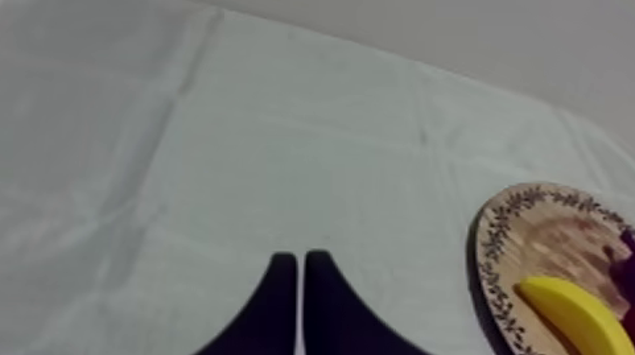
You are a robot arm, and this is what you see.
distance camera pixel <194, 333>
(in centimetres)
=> 30.2 cm from the camera.
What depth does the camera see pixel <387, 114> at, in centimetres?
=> Approximately 56.5 cm.
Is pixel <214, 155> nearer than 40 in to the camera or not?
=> yes
